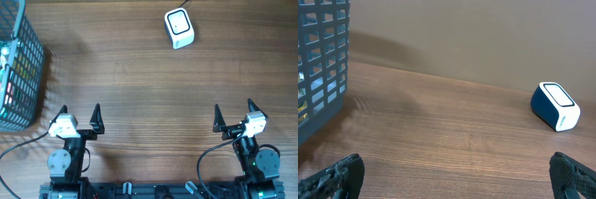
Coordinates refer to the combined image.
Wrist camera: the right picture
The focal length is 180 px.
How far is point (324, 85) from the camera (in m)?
0.284
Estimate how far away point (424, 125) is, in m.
0.382
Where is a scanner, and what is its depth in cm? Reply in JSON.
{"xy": [555, 106], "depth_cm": 45.0}
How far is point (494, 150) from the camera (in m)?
0.360
